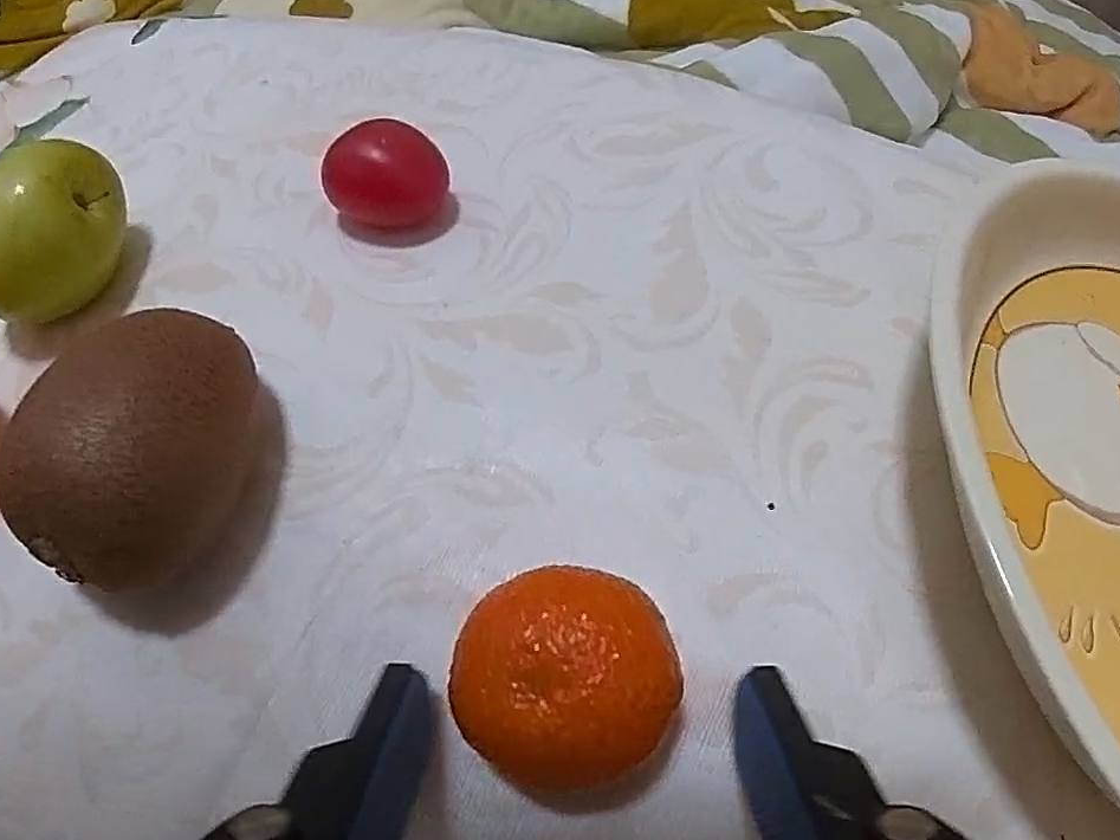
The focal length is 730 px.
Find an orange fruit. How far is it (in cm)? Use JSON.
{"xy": [564, 664], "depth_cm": 9.9}
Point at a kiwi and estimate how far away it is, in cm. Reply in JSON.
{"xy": [124, 456], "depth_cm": 10.8}
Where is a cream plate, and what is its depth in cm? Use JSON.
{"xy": [1044, 413], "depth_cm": 14.6}
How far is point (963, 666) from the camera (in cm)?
12.6
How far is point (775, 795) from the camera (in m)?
0.093
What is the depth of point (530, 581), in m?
0.109
